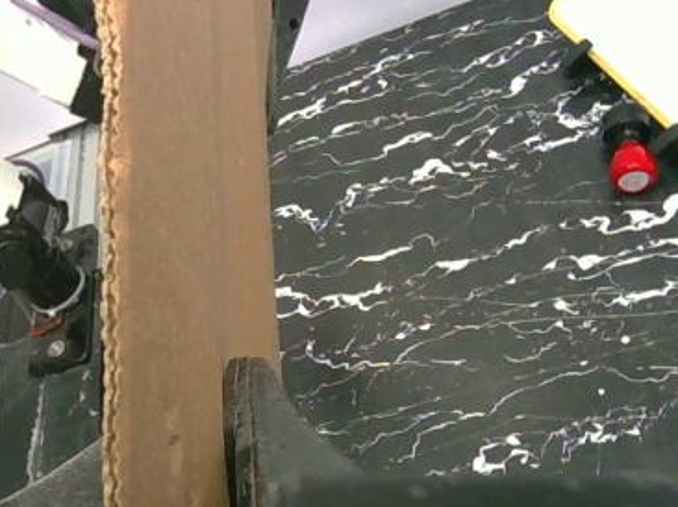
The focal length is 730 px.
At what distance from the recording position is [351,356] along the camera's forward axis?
62.8 centimetres

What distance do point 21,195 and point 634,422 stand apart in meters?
0.545

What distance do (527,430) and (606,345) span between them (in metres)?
0.093

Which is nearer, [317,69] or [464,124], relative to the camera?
[464,124]

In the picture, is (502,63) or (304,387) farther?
(502,63)

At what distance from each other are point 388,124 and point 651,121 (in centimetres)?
25.8

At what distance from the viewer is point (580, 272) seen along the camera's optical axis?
622 millimetres

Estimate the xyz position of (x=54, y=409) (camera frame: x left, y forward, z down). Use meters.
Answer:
(0.277, 0.679, 0.152)

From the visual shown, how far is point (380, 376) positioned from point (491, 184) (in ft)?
0.736

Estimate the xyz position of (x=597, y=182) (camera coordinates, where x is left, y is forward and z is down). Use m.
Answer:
(-0.228, 0.679, -0.063)

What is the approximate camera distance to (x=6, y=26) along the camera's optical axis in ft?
1.644

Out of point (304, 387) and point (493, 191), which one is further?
point (493, 191)

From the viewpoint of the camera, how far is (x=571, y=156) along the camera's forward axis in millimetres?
706

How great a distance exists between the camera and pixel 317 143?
0.820m

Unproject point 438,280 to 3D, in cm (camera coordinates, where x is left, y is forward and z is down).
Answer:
(-8.6, 65.6, 2.4)

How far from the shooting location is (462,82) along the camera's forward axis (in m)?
0.817

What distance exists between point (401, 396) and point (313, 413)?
0.073 metres

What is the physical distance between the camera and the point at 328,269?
0.698 metres

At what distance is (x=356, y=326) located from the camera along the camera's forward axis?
646 millimetres

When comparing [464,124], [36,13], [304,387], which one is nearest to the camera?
[36,13]

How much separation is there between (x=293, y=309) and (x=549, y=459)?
0.260 metres

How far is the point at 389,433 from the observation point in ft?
1.877

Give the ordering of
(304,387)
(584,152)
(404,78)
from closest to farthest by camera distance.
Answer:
(304,387)
(584,152)
(404,78)
